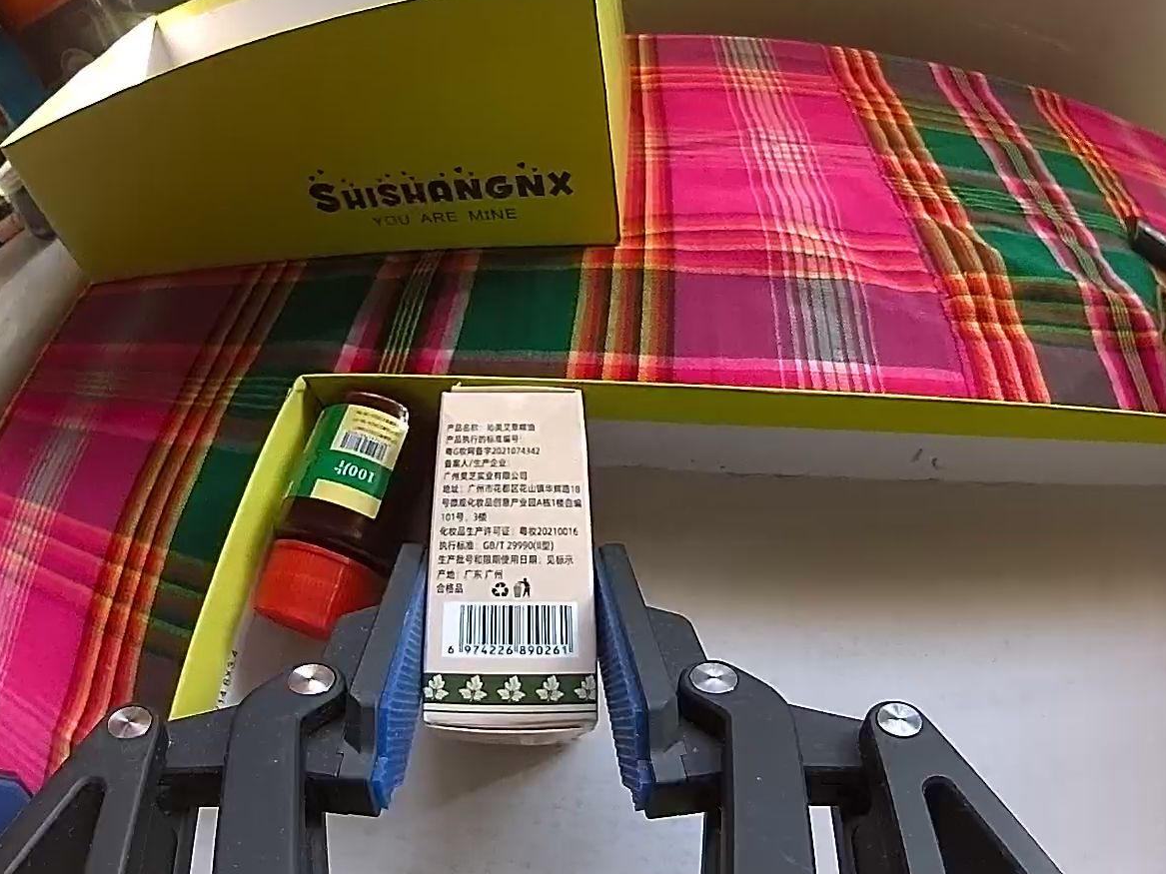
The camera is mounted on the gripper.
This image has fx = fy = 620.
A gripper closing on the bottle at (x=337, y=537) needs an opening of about 28 mm.
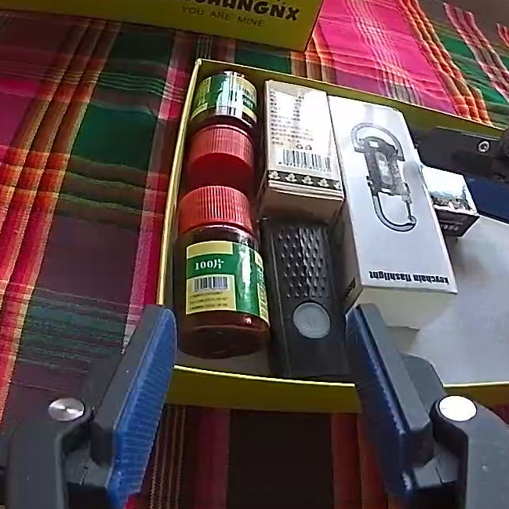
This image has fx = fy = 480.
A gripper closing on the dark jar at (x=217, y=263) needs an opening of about 29 mm.
